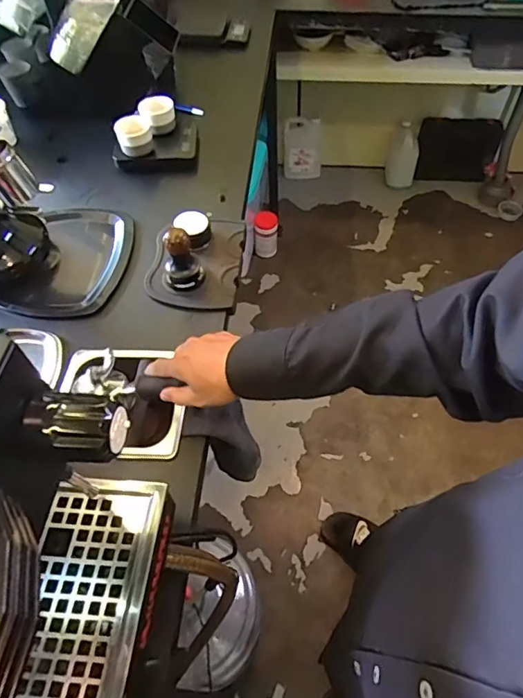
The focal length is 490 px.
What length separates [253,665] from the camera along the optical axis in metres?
1.343

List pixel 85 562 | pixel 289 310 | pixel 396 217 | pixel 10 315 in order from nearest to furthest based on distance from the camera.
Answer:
pixel 85 562
pixel 10 315
pixel 289 310
pixel 396 217

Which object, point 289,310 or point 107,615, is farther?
point 289,310

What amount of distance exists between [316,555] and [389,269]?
1266 millimetres

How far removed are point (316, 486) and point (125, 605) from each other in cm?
117.2

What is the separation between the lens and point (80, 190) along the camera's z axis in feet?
3.120

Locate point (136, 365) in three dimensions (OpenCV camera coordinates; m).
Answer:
(-0.182, 0.023, 0.736)

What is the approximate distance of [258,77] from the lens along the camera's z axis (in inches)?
60.61

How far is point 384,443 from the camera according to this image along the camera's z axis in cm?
165.6

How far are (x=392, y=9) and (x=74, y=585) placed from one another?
1.677m

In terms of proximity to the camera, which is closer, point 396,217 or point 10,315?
point 10,315

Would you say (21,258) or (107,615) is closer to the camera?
(107,615)

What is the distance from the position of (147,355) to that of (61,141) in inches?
24.51

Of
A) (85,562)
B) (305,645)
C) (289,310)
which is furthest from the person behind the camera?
(289,310)

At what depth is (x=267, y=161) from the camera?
1998 mm

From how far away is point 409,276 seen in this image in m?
2.138

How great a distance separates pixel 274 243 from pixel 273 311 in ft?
1.130

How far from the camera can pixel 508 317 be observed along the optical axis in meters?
0.345

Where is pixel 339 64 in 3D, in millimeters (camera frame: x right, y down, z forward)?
(278, -1006, 1685)

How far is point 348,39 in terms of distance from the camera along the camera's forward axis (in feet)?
5.361

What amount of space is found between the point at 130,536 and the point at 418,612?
0.282 meters

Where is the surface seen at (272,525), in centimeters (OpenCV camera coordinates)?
(3.7, 53.6, 153.6)

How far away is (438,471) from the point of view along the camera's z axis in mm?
1589
